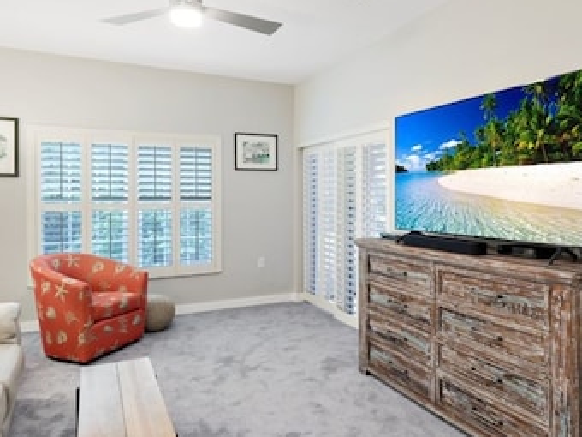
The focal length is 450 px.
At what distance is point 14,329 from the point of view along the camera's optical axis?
8.98 feet

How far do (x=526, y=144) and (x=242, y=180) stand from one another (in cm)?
353

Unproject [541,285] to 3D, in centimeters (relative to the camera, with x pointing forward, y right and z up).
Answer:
(195, 111, -29)

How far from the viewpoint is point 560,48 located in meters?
2.32

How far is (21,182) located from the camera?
441cm

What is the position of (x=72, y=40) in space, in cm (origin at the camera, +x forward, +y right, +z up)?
(404, -190, 157)

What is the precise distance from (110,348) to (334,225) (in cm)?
235

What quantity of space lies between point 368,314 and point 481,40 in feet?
6.45

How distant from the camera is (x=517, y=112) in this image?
2.24 metres

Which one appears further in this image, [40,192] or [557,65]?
[40,192]

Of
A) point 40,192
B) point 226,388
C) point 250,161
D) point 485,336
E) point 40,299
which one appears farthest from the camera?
point 250,161

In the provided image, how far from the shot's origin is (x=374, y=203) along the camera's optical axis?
406cm

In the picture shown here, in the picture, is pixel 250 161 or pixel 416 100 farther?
pixel 250 161

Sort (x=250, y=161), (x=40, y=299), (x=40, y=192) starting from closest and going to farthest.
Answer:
(x=40, y=299), (x=40, y=192), (x=250, y=161)

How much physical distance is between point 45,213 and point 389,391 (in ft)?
11.7

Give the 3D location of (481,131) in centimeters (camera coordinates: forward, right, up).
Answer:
(246, 107, 49)

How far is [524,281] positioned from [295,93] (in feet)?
13.3

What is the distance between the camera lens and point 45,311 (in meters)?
3.67

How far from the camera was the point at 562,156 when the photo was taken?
2052 mm

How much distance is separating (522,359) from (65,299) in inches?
125

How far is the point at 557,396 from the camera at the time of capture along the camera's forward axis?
1889mm

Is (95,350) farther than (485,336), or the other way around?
(95,350)

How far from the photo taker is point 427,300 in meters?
2.59
